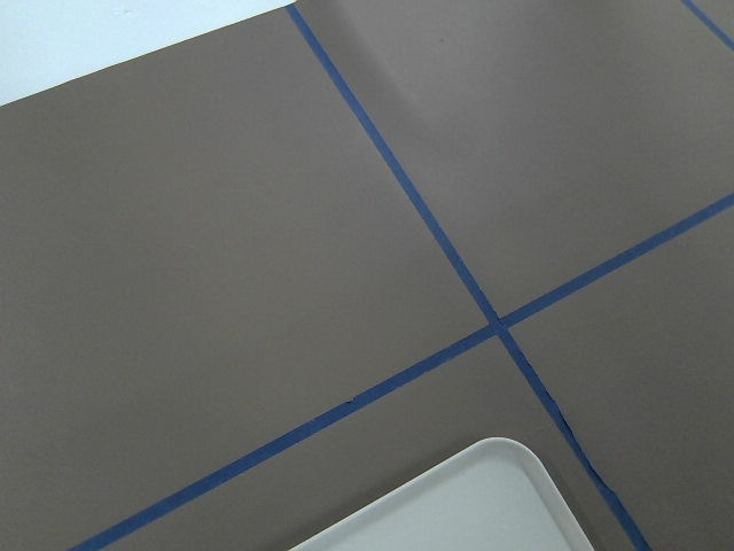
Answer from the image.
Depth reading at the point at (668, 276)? 0.454 meters
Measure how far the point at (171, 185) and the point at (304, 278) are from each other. 0.149 meters
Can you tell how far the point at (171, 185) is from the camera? 0.472 meters
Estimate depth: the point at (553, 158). 0.497 meters
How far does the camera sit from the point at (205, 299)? 0.433 meters
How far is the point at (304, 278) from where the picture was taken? 0.443 meters
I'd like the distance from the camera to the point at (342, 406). 0.403 meters
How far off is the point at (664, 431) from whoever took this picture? 0.404 meters
